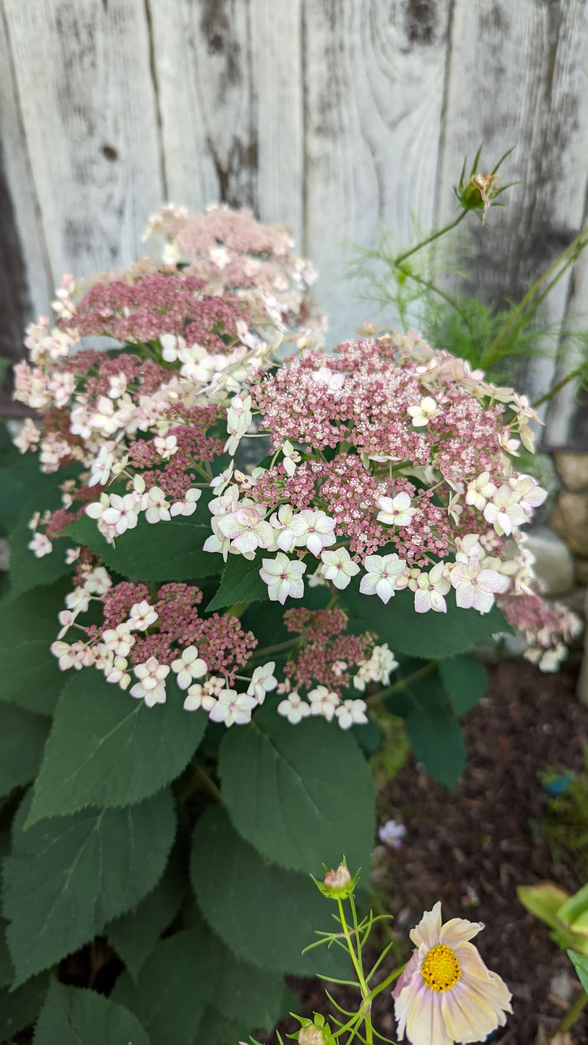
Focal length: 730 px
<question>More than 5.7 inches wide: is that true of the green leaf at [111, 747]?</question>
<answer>No.</answer>
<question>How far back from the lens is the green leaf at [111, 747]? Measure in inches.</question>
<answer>~15.9 inches.</answer>
